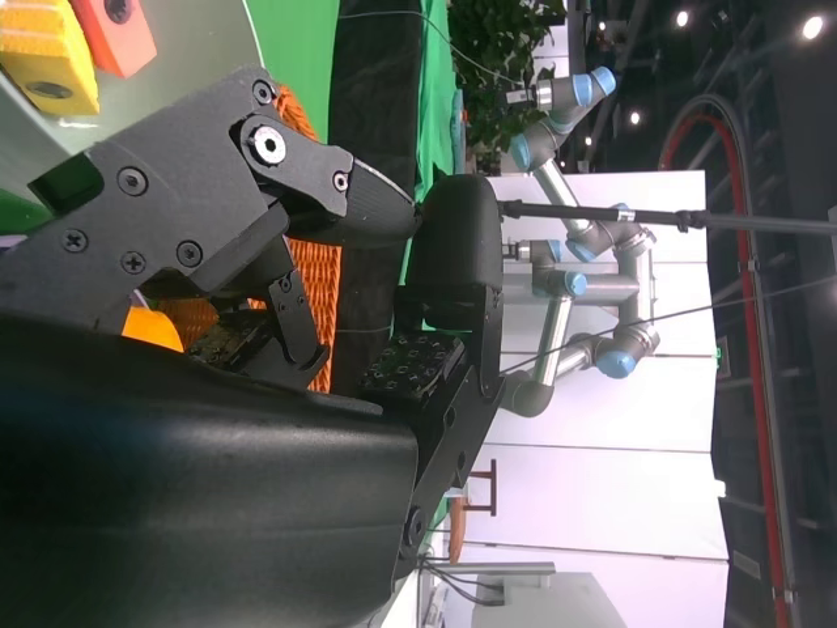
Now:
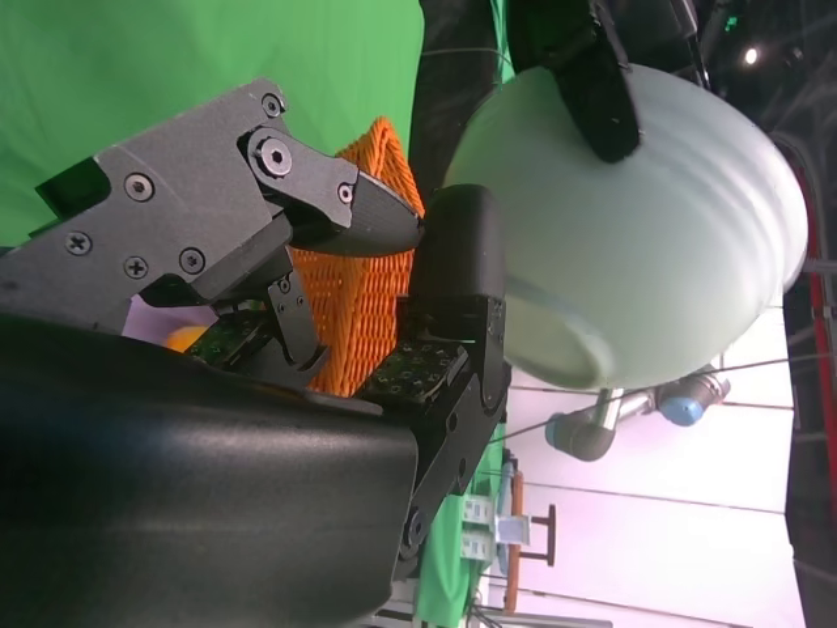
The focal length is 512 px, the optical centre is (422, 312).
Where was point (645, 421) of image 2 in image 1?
[582, 377]
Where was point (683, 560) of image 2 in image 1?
[620, 502]
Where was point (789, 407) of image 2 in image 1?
[714, 356]
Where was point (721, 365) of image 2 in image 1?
[651, 315]
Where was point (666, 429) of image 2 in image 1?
[601, 382]
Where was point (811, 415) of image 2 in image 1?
[739, 362]
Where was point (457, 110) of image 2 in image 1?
[382, 76]
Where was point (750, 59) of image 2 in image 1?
[681, 21]
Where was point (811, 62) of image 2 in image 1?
[736, 25]
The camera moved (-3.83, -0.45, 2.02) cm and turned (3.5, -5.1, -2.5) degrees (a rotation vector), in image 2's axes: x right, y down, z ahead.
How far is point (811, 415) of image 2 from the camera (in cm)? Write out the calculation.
Same point in image 1: (739, 362)
Lens distortion: small
Corrected for the turn = (739, 362) rotated by (-3.5, 5.1, 2.5) degrees = (806, 414)
Shift in x = 806 - 811 = -5 px, too small to triangulate
Estimated depth ~ 398.2 cm
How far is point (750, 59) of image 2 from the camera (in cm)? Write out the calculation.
Same point in image 1: (681, 21)
Lens distortion: small
Corrected for the turn = (681, 21) rotated by (-3.5, 5.1, 2.5) degrees = (744, 60)
Shift in x = 744 - 750 = -6 px, too small to triangulate
Estimated depth ~ 480.0 cm
